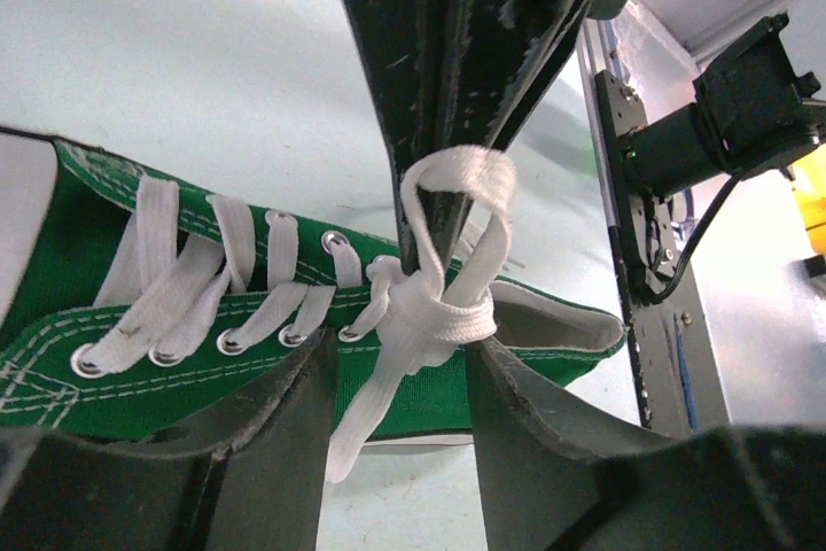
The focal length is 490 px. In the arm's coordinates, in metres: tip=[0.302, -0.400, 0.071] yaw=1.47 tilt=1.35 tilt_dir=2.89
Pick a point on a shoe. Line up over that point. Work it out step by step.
Shoe: pixel (92, 332)
Where the gripper would land: (396, 335)
Error right in the image ≈ -0.077 m
Error up in the image ≈ -0.009 m
Image right, in the arm's axes = (cos(yaw), sin(yaw)) = (cos(1.47), sin(1.47)) = (0.101, 0.995)
Image up, in the arm's axes = (-sin(yaw), cos(yaw)) = (-0.995, 0.101)
Move = error right * image right + error up * image up = -0.077 * (0.101, 0.995) + (-0.009) * (-0.995, 0.101) = (0.001, -0.078) m
Target = tip + move = (0.302, -0.400) + (0.001, -0.078) = (0.303, -0.478) m
Distance to move = sqrt(0.001^2 + (-0.078)^2) = 0.078 m
Lined up before the move (within 0.02 m)? 0.078 >= 0.02, so no
